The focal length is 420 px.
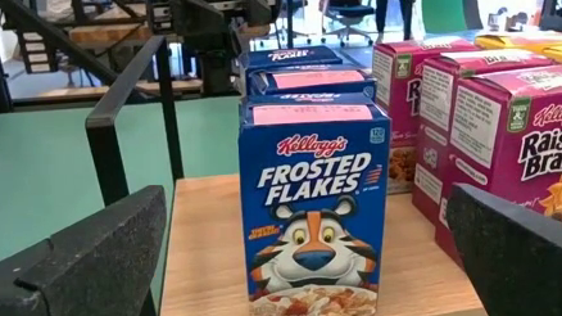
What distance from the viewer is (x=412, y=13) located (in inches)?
124.28

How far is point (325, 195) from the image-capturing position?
206 mm

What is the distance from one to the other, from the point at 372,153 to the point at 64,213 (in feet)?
1.164

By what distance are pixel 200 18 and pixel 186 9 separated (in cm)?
2.0

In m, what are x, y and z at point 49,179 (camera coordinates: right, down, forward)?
(-0.271, 0.025, 0.486)

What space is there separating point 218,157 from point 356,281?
0.977ft

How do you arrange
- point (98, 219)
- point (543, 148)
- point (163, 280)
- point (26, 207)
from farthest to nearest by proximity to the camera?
1. point (26, 207)
2. point (163, 280)
3. point (543, 148)
4. point (98, 219)

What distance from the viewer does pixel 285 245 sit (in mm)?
216

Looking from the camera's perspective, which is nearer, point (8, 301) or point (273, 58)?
point (8, 301)

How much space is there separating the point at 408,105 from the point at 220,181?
0.579 feet

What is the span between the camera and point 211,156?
1.640ft

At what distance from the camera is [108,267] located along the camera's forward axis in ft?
0.254

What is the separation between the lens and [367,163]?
19.9cm

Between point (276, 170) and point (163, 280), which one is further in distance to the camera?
point (163, 280)

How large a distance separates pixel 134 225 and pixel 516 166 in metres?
0.212

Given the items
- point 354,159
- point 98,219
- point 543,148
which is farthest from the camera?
point 543,148

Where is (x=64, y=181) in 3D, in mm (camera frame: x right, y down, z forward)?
(-249, 27, 479)

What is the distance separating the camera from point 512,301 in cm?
8.5

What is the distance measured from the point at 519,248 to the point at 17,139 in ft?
2.160

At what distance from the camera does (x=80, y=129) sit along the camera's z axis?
0.606 metres

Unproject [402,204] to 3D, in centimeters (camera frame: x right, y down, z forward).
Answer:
(9.7, 3.7, 33.5)

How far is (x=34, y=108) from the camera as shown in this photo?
0.687m

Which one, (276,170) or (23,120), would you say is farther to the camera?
(23,120)
